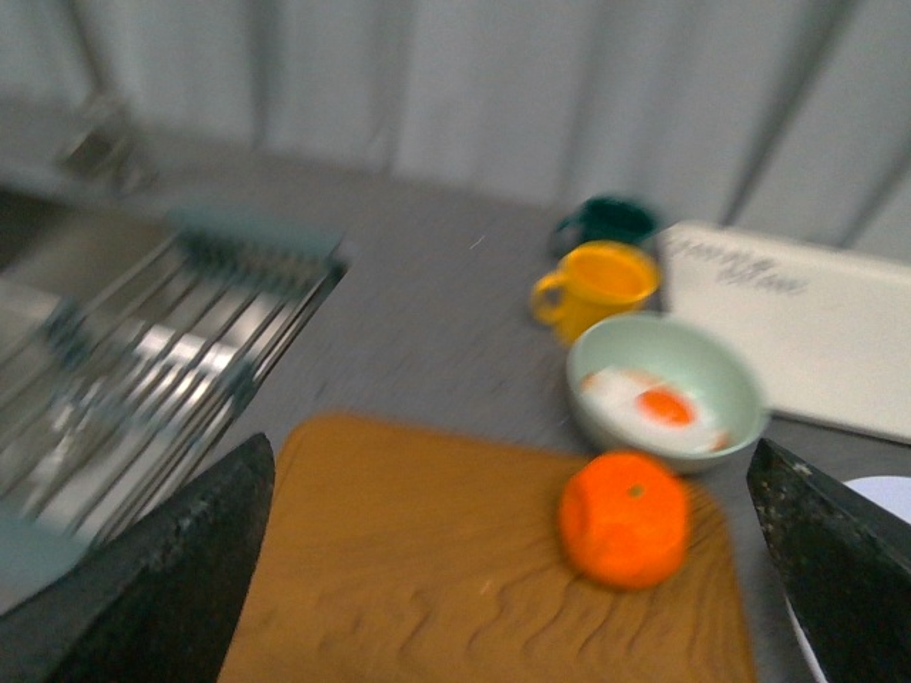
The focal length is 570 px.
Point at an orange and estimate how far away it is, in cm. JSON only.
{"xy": [624, 520], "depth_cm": 30.2}
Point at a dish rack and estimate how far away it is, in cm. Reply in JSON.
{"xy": [128, 356], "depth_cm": 51.1}
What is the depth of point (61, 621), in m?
0.059
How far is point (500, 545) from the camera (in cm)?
34.7
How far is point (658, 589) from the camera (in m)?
0.334
